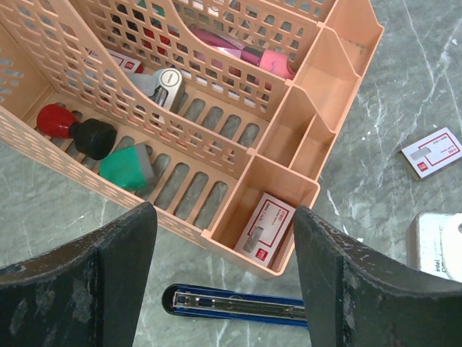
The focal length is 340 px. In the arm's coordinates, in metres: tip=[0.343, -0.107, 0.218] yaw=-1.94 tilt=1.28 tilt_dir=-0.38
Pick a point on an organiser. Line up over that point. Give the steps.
Organiser: at (5, 36)
Going straight down, the gripper lands at: (224, 255)
Gap right in the image ≈ -0.208 m
Gap up in the image ≈ 0.189 m
Image right, in the arm's axes = (cos(yaw), sin(yaw)) = (cos(-1.94), sin(-1.94)) = (-0.361, -0.933)
Image up, in the arm's axes = (-sin(yaw), cos(yaw)) = (0.933, -0.361)
Move = gap right · image right + gap up · image up = -0.208 · (-0.361, -0.933) + 0.189 · (0.933, -0.361) = (0.251, 0.126) m
New position = tip + move = (0.343, -0.107) + (0.251, 0.126) = (0.594, 0.019) m
Length of the move = √(0.251² + 0.126²) = 0.281 m
Already lined up (within 0.02 m)? 0.281 ≥ 0.02, so no
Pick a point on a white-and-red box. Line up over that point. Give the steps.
White-and-red box: at (437, 149)
Going straight down, the gripper lands at: (224, 255)
Gap right in the image ≈ 0.241 m
Gap up in the image ≈ 0.132 m
Image right, in the arm's axes = (cos(yaw), sin(yaw)) = (cos(-1.94), sin(-1.94)) = (-0.361, -0.933)
Image up, in the arm's axes = (-sin(yaw), cos(yaw)) = (0.933, -0.361)
Move = gap right · image right + gap up · image up = 0.241 · (-0.361, -0.933) + 0.132 · (0.933, -0.361) = (0.036, -0.273) m
New position = tip + move = (0.343, -0.107) + (0.036, -0.273) = (0.379, -0.380) m
Length of the move = √(0.036² + (-0.273)²) = 0.275 m
Already lined up (within 0.02 m)? 0.275 ≥ 0.02, so no
